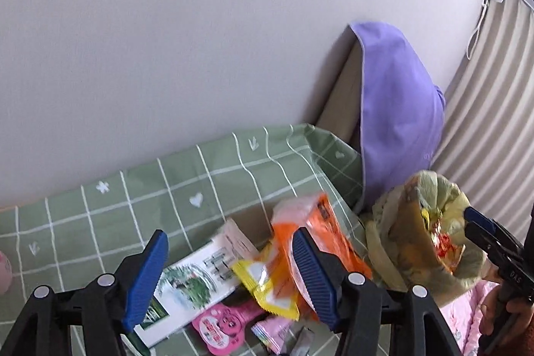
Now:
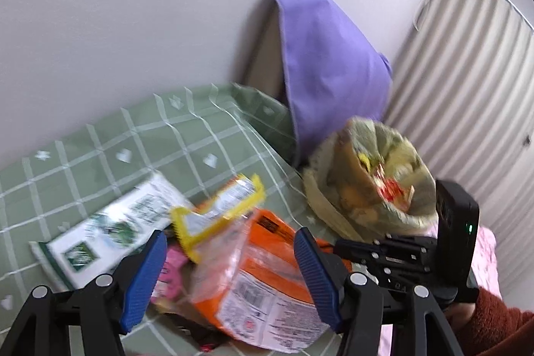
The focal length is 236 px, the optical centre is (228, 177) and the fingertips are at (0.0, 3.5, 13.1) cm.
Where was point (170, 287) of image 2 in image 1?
[233, 341]
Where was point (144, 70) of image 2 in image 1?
[223, 106]
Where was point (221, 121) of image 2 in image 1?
[296, 166]
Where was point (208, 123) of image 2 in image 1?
[284, 168]
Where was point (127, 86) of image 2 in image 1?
[203, 121]
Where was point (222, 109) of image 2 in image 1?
[297, 152]
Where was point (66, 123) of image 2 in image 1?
[135, 155]
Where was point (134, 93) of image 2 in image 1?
[211, 130]
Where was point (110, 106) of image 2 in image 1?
[185, 142]
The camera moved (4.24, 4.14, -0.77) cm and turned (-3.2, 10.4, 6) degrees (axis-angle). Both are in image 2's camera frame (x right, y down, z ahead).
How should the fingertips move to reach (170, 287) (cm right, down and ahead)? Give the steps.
Same point in image 1: (233, 341)
Lens distortion: too large to triangulate
Estimated depth ≈ 19.0 cm
Right of the camera ≈ -5.2 cm
Down from the camera ≈ 9.9 cm
Offset = (right, down, depth) − fingertips = (-5.2, 9.9, 19.0) − (0.0, 3.5, 13.1) = (-5.2, 6.4, 5.9) cm
Between the fingers? no
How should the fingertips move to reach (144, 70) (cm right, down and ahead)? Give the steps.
Same point in image 1: (223, 106)
Lens distortion: too large to triangulate
Estimated depth ≈ 26.6 cm
Right of the camera ≈ -10.7 cm
Down from the camera ≈ -13.6 cm
Offset = (right, down, depth) − fingertips = (-10.7, -13.6, 26.6) − (0.0, 3.5, 13.1) = (-10.7, -17.1, 13.5) cm
Between the fingers? no
